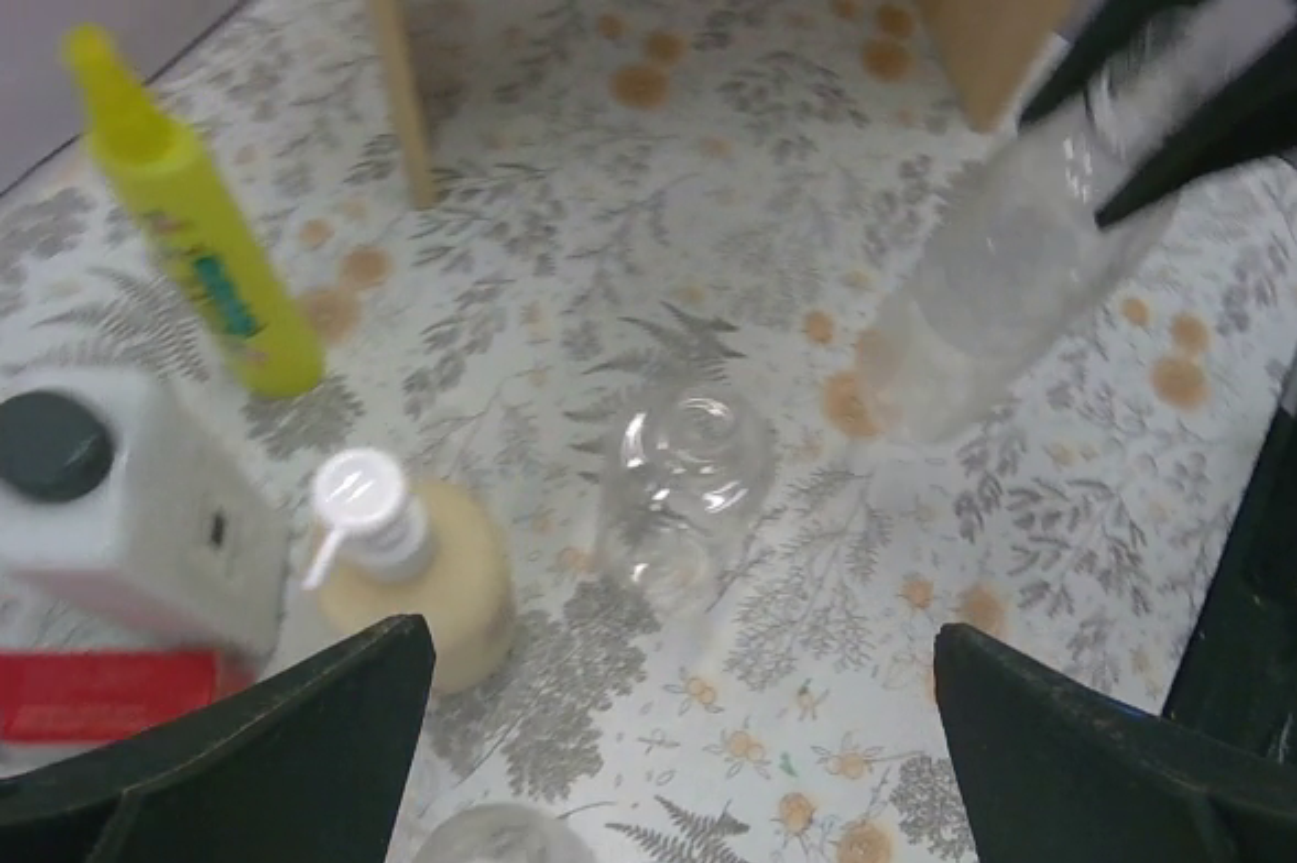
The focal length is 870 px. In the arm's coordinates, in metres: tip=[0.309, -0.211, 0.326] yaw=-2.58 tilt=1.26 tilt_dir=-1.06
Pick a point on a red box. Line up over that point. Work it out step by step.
Red box: at (60, 698)
Spot straight below the gripper: (591, 796)
Offset right in the picture ≈ -0.230 m
Offset up in the picture ≈ 0.031 m
Picture right, in the arm's axes = (cos(yaw), sin(yaw)) = (cos(-2.58), sin(-2.58)) = (-0.846, -0.533)
Picture up, in the arm's axes = (-sin(yaw), cos(yaw)) = (0.533, -0.846)
Move = offset right × picture right + offset up × picture up = -0.230 × (-0.846, -0.533) + 0.031 × (0.533, -0.846) = (0.211, 0.096) m
Target = tip + move = (0.309, -0.211) + (0.211, 0.096) = (0.520, -0.115) m
Distance to move = √(0.211² + 0.096²) = 0.232 m
Lined up to begin with (within 0.02 m)? 0.232 ≥ 0.02, so no
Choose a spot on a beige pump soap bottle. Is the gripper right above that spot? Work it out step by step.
Beige pump soap bottle: at (408, 544)
Spot straight below the gripper: (591, 796)
Offset right in the picture ≈ -0.075 m
Offset up in the picture ≈ 0.069 m
Picture right, in the arm's axes = (cos(yaw), sin(yaw)) = (cos(-2.58), sin(-2.58)) = (-0.846, -0.533)
Picture up, in the arm's axes = (-sin(yaw), cos(yaw)) = (0.533, -0.846)
Move = offset right × picture right + offset up × picture up = -0.075 × (-0.846, -0.533) + 0.069 × (0.533, -0.846) = (0.100, -0.018) m
Target = tip + move = (0.309, -0.211) + (0.100, -0.018) = (0.409, -0.229) m
Distance to move = √(0.100² + (-0.018)²) = 0.102 m
Lined up (within 0.02 m)? 0.102 ≥ 0.02, so no
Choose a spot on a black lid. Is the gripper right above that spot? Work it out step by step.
Black lid: at (56, 445)
Spot straight below the gripper: (591, 796)
Offset right in the picture ≈ -0.181 m
Offset up in the picture ≈ 0.087 m
Picture right, in the arm's axes = (cos(yaw), sin(yaw)) = (cos(-2.58), sin(-2.58)) = (-0.846, -0.533)
Picture up, in the arm's axes = (-sin(yaw), cos(yaw)) = (0.533, -0.846)
Move = offset right × picture right + offset up × picture up = -0.181 × (-0.846, -0.533) + 0.087 × (0.533, -0.846) = (0.199, 0.023) m
Target = tip + move = (0.309, -0.211) + (0.199, 0.023) = (0.508, -0.188) m
Distance to move = √(0.199² + 0.023²) = 0.200 m
Lined up (within 0.02 m)? 0.200 ≥ 0.02, so no
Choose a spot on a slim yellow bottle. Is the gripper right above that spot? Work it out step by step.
Slim yellow bottle: at (159, 170)
Spot straight below the gripper: (591, 796)
Offset right in the picture ≈ -0.179 m
Offset up in the picture ≈ 0.207 m
Picture right, in the arm's axes = (cos(yaw), sin(yaw)) = (cos(-2.58), sin(-2.58)) = (-0.846, -0.533)
Picture up, in the arm's axes = (-sin(yaw), cos(yaw)) = (0.533, -0.846)
Move = offset right × picture right + offset up × picture up = -0.179 × (-0.846, -0.533) + 0.207 × (0.533, -0.846) = (0.262, -0.080) m
Target = tip + move = (0.309, -0.211) + (0.262, -0.080) = (0.571, -0.291) m
Distance to move = √(0.262² + (-0.080)²) = 0.274 m
Lined up (within 0.02 m)? 0.274 ≥ 0.02, so no
